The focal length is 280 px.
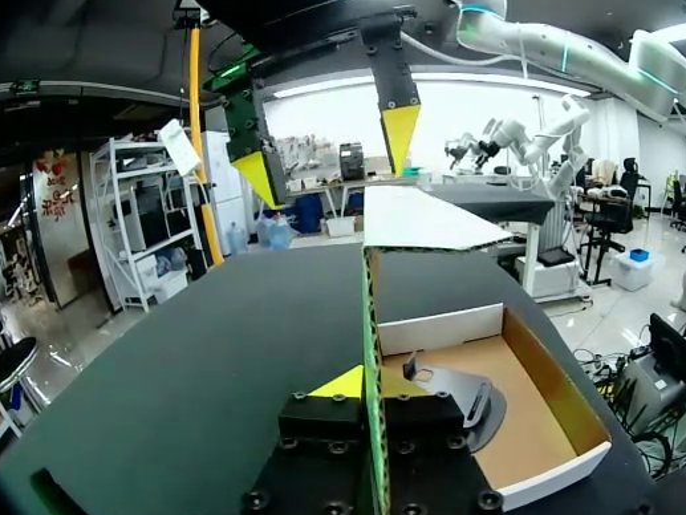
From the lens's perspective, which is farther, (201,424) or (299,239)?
(299,239)

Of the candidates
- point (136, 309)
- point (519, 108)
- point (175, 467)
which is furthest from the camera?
point (519, 108)

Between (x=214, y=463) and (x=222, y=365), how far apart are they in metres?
0.143

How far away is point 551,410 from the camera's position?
0.144 metres

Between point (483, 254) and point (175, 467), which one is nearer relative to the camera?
point (175, 467)

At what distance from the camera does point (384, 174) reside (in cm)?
456.6

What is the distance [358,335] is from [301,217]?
4.395 metres

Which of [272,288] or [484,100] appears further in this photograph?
[484,100]

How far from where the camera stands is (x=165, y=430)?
0.635ft

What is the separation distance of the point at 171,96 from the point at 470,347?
4.888 meters

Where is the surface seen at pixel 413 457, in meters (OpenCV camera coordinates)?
(0.017, 0.053, 0.059)

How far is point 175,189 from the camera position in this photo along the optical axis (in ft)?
11.010

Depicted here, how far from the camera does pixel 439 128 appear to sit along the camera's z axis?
427.9 centimetres

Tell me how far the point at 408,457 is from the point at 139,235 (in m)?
3.174

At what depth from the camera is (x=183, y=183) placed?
329.1 cm

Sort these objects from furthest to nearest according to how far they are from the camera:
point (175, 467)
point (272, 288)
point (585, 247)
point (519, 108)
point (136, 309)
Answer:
point (519, 108) → point (136, 309) → point (585, 247) → point (272, 288) → point (175, 467)

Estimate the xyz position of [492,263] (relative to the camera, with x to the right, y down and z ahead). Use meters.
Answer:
(0.277, 0.010, 0.468)

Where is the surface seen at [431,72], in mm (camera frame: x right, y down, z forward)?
(1418, -3188, 3853)

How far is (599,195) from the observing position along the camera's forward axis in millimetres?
1296

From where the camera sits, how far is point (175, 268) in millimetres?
2888

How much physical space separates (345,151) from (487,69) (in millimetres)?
2946

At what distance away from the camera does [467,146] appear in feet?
6.223

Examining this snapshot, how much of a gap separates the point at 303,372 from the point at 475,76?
528.9 cm
